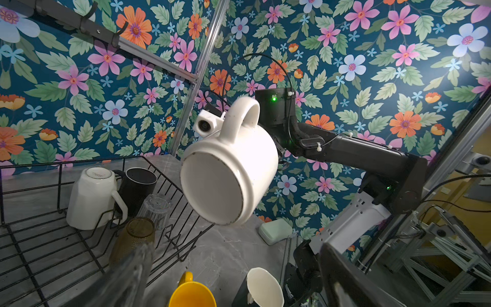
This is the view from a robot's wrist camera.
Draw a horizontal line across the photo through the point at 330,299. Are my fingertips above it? yes
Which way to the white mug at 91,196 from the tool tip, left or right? left
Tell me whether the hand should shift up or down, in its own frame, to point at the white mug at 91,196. down
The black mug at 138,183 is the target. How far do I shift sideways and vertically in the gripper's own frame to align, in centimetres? left by 23.6 centimetres / down by 15.9 centimetres
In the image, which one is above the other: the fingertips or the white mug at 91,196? the white mug at 91,196
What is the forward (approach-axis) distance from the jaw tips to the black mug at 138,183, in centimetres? ~29.3 centimetres
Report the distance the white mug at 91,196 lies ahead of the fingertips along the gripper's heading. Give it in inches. ~8.7 inches
